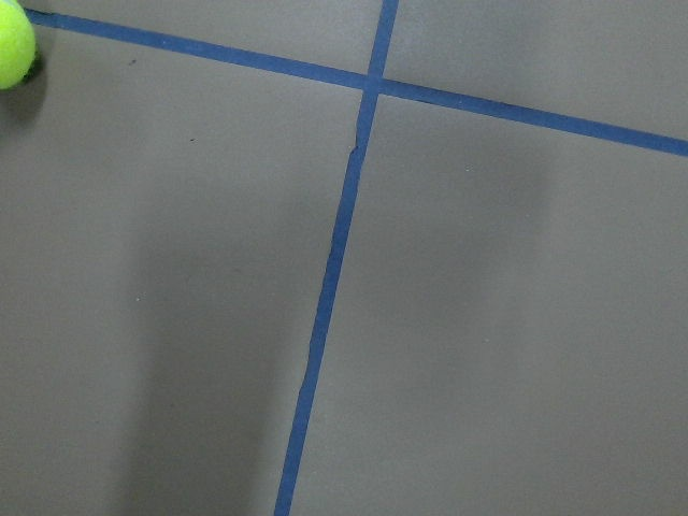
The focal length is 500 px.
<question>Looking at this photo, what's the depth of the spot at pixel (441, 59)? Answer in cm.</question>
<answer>32.6 cm</answer>
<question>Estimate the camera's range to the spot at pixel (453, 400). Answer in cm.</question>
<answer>32.7 cm</answer>
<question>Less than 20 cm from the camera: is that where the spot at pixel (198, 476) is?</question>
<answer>no</answer>
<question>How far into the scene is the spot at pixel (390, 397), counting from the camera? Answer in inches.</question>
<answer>12.9 in</answer>
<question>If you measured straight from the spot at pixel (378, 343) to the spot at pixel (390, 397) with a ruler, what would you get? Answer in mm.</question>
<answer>36 mm</answer>
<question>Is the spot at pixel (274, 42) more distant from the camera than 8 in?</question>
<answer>yes</answer>
